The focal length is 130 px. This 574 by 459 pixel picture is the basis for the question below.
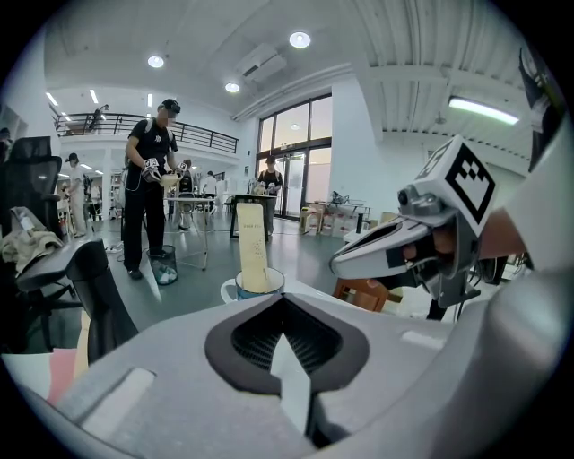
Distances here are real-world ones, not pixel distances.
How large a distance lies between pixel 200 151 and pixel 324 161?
4686 mm

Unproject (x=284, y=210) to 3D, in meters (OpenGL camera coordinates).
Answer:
(-0.030, 0.631, -4.821)

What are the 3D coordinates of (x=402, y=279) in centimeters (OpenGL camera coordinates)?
(14.1, -6.3, -12.8)

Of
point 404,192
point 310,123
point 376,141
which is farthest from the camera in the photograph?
point 310,123

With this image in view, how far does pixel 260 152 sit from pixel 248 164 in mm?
696

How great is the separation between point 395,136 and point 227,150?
6141 mm

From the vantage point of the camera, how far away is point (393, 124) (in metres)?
1.98

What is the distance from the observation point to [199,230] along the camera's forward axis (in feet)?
7.66

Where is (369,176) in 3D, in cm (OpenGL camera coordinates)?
(196.6, 120.6, -274.9)

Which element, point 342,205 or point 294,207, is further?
point 294,207

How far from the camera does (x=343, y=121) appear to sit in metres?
2.88

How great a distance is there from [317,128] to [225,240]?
14.074 feet

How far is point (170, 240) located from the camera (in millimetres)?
1663

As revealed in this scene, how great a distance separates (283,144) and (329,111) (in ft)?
6.38

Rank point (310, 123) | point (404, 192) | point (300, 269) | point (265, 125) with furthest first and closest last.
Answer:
point (265, 125), point (310, 123), point (300, 269), point (404, 192)

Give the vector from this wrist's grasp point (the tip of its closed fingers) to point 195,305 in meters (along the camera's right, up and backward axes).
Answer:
(-0.588, -0.450, -0.603)

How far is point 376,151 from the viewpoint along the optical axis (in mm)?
2574

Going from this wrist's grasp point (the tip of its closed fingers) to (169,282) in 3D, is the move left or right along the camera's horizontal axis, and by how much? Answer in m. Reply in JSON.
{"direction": "left", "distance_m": 0.922}

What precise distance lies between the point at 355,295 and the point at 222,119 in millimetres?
7457

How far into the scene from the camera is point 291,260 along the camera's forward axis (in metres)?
1.66

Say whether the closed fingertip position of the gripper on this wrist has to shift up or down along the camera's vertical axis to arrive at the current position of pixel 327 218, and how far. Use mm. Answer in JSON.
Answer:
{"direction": "up", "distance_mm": 279}

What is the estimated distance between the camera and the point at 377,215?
9.037 ft

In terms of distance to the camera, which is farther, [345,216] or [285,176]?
[285,176]

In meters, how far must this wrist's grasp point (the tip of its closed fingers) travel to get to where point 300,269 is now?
1.41

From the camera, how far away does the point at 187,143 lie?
12.953 ft

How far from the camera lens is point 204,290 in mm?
874

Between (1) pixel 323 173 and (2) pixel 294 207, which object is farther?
(2) pixel 294 207
